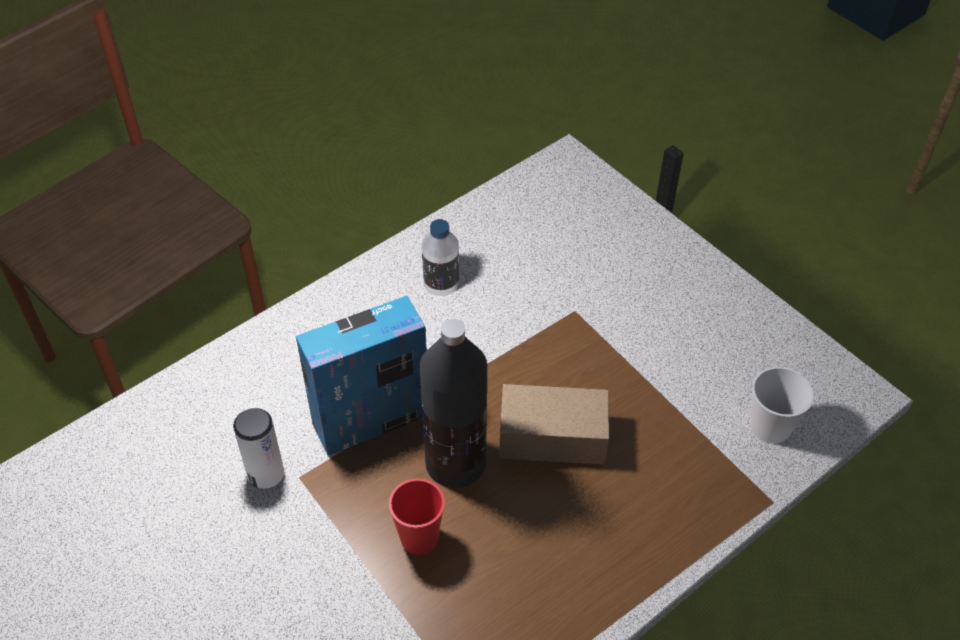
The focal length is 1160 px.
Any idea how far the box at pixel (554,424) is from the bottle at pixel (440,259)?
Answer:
approx. 0.34 metres
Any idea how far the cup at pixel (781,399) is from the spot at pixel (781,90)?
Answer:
approx. 2.00 metres
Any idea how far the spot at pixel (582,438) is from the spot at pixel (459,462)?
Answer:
approx. 0.18 metres
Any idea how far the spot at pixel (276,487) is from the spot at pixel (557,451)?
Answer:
approx. 0.40 metres
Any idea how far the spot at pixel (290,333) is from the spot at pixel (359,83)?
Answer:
approx. 1.83 metres
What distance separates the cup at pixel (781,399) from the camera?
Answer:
approx. 1.72 metres
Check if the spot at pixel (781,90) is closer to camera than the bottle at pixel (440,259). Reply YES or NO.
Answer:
NO
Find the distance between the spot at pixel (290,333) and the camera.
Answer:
approx. 1.83 metres
